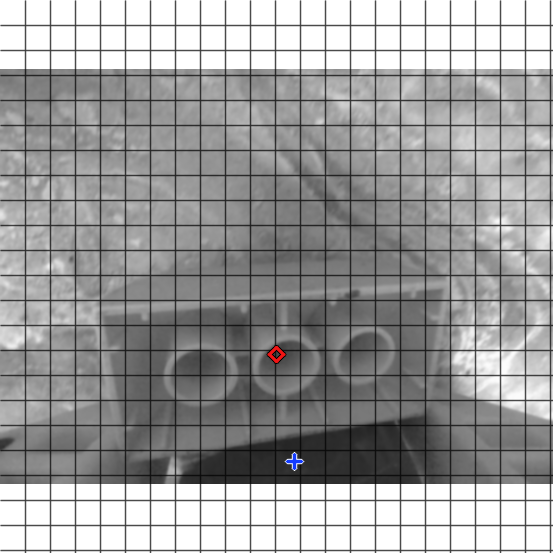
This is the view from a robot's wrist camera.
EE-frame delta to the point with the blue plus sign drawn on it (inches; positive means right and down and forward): +0.1, +0.5, -0.3
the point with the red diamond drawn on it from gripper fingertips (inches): 1.1
